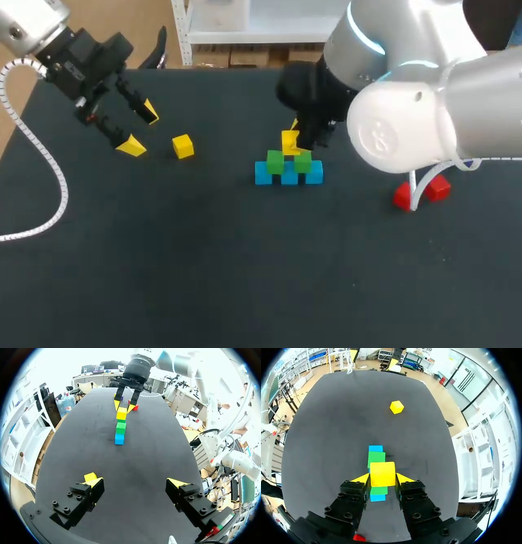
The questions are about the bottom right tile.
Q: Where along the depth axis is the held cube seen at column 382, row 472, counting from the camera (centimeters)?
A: 10.7 cm
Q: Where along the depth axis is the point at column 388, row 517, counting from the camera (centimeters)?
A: 15.6 cm
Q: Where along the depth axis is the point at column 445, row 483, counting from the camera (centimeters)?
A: 22.1 cm
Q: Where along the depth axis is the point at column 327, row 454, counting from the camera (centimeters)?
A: 18.2 cm
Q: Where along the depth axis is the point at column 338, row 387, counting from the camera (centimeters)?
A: 27.4 cm
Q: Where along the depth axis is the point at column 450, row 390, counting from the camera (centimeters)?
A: 262.6 cm
